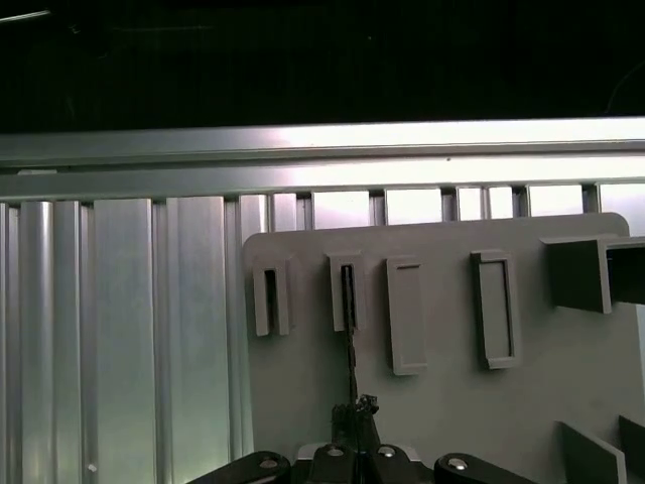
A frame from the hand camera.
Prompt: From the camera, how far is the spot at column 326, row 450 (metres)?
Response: 0.114 m

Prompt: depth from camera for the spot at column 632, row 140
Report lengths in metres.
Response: 0.220 m

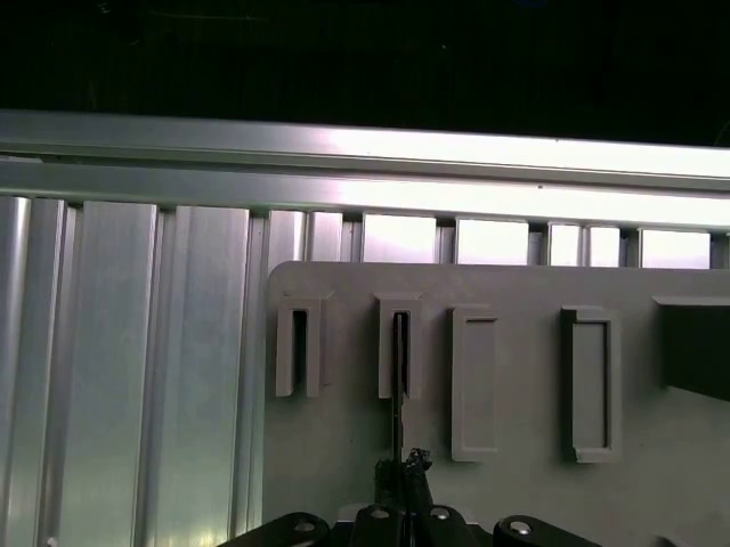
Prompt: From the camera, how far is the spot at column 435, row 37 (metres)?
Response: 0.891 m

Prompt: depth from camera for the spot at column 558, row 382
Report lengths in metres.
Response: 0.182 m

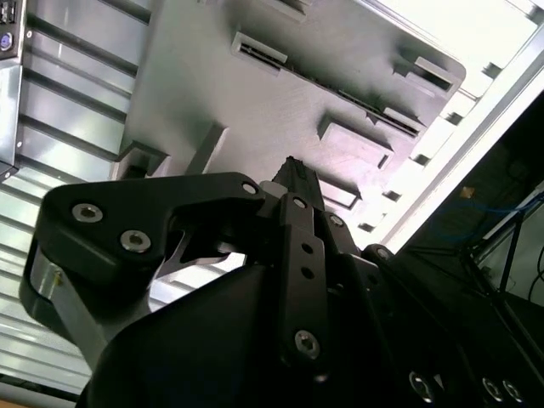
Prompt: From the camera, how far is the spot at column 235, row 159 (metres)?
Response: 0.277 m

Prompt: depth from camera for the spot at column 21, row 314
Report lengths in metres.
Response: 0.404 m

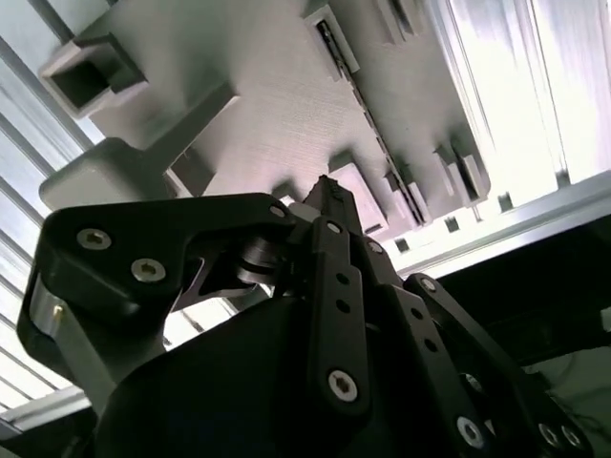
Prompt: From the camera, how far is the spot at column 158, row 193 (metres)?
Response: 0.122 m

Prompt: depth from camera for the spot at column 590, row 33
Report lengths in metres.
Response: 0.210 m

